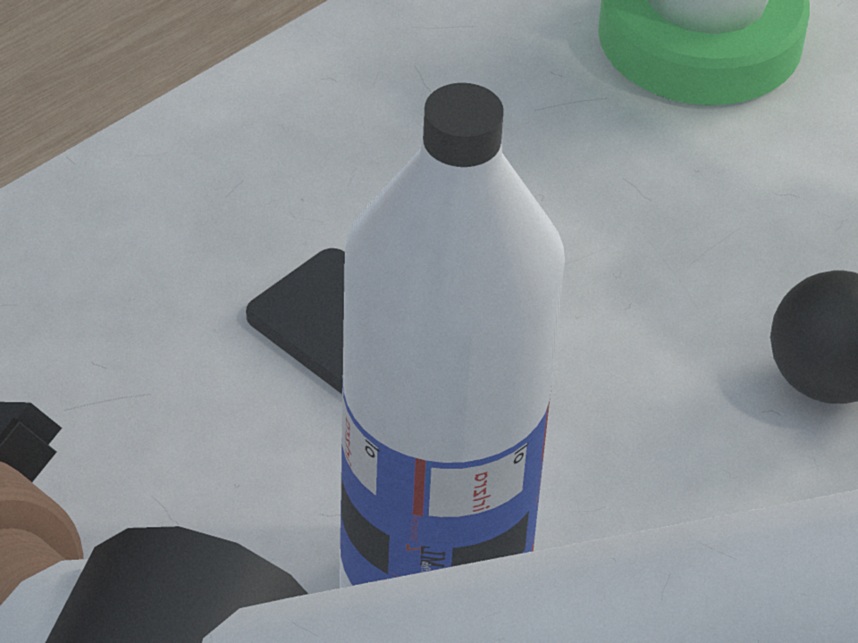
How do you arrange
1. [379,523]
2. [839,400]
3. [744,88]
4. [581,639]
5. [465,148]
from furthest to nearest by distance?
[744,88] → [839,400] → [379,523] → [465,148] → [581,639]

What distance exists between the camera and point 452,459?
103.2 cm

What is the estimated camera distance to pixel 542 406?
1.044 metres

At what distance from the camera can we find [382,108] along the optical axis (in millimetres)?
1405

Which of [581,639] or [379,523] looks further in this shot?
[379,523]

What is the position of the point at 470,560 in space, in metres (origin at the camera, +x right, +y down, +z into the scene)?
(0.018, 0.103, 1.085)

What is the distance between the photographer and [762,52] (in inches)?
54.97

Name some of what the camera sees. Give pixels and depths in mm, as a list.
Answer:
- ball (820, 337): 1224 mm

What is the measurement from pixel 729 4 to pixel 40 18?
1413mm

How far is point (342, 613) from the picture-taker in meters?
0.832

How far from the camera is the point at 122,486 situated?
1216 mm

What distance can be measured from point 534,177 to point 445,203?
0.417m

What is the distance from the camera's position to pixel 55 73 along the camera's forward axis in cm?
261.3

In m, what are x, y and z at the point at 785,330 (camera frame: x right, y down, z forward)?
(0.175, 0.005, 1.238)

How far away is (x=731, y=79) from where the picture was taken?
139.8 cm

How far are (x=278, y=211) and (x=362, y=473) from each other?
31.2cm

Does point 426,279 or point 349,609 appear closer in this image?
point 349,609

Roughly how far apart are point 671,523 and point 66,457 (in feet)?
0.970
